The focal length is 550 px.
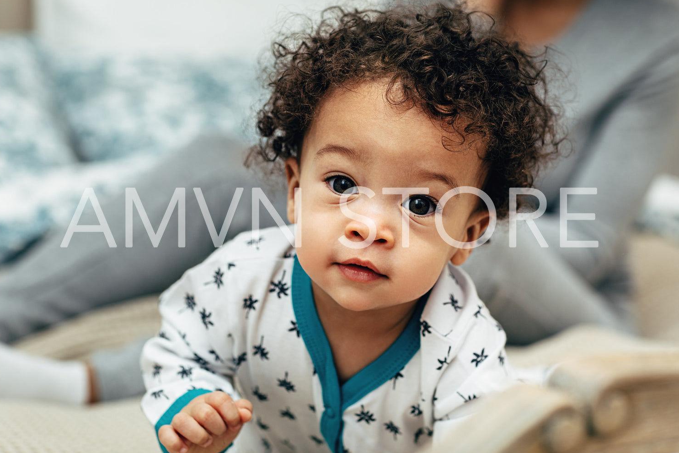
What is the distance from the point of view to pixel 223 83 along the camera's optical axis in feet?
4.79

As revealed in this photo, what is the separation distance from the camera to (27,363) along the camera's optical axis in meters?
0.67

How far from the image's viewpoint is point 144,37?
179 cm

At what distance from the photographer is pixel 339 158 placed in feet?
1.28

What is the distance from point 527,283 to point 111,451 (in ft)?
1.73

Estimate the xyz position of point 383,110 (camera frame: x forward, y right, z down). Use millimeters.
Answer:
(377, 30, -79)

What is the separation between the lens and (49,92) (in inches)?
55.1

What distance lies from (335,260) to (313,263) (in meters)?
0.02

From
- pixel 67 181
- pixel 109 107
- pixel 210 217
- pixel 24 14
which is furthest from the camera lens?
pixel 24 14

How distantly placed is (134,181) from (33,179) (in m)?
0.41

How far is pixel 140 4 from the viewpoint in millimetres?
1755

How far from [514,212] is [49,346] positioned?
633 mm

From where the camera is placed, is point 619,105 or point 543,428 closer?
point 543,428

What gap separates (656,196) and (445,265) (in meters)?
1.17

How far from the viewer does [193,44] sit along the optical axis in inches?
71.0

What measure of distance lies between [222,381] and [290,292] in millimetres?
94

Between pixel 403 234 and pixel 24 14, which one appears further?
pixel 24 14

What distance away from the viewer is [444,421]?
422mm

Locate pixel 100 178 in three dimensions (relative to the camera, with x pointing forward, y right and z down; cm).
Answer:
(103, -44, -9)

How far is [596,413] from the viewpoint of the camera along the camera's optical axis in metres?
0.24

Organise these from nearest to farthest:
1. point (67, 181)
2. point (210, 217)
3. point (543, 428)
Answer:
point (543, 428), point (210, 217), point (67, 181)

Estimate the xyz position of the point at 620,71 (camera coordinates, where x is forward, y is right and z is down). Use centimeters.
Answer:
(106, 53, -29)

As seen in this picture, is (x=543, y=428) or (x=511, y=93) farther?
(x=511, y=93)
